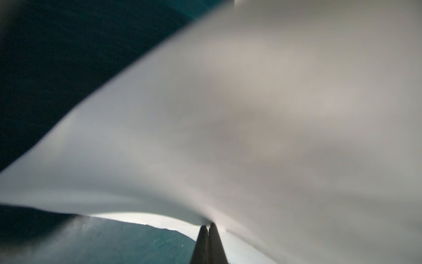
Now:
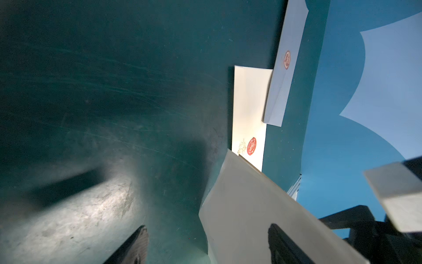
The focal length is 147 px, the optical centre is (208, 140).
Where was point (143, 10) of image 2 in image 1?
out of view
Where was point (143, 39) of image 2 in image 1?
out of view
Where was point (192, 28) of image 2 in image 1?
out of view
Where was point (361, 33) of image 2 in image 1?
out of view
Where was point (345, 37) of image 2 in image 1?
out of view
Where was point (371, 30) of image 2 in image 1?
out of view
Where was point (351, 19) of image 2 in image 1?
out of view
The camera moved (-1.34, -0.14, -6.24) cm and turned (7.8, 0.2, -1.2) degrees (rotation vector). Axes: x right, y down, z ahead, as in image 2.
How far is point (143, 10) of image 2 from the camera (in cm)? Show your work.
Same point in image 1: out of view, so can't triangulate
Estimated depth ≈ 10.3 cm
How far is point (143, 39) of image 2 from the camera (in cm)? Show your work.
Same point in image 1: out of view, so can't triangulate
Estimated depth ≈ 10.6 cm
